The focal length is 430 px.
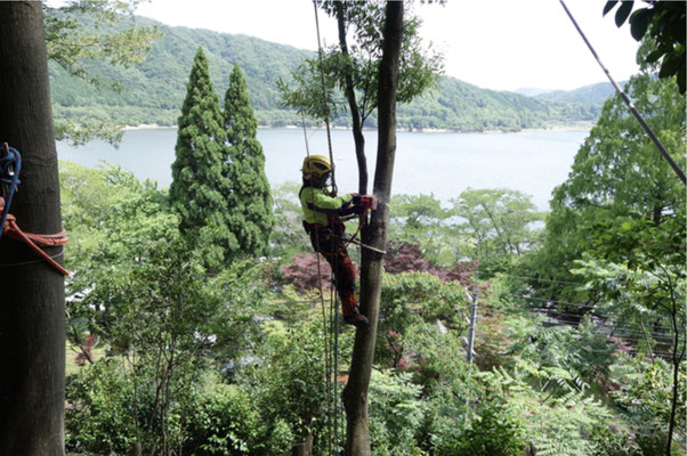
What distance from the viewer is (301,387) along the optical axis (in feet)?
15.7

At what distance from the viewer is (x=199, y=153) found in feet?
39.4

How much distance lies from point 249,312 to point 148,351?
3.68 ft

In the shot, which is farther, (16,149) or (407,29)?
(407,29)

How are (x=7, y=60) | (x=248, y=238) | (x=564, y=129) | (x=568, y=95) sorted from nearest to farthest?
(x=7, y=60), (x=248, y=238), (x=564, y=129), (x=568, y=95)

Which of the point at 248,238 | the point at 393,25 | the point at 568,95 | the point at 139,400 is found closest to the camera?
the point at 393,25

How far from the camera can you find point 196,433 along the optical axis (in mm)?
5461

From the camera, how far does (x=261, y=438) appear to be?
5.20 meters

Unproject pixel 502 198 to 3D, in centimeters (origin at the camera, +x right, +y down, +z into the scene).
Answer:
(579, -106, 1562)

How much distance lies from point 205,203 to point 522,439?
10468 mm

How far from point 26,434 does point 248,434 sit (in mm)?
4010

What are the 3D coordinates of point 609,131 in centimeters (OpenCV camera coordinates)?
(564, -204, 908)

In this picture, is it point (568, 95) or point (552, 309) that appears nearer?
point (552, 309)

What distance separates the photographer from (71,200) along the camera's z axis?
1001 centimetres

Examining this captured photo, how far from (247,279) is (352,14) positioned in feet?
9.12

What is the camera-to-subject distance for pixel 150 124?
25.4m

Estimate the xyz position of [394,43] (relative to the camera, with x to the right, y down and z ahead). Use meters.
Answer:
(0.33, -1.21, 2.82)

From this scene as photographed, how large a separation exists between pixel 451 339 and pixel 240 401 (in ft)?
10.2

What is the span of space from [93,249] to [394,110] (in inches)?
276

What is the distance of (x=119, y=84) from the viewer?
851 centimetres

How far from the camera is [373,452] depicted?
445 centimetres

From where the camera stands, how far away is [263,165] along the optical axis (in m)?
13.0

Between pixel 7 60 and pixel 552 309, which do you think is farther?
pixel 552 309
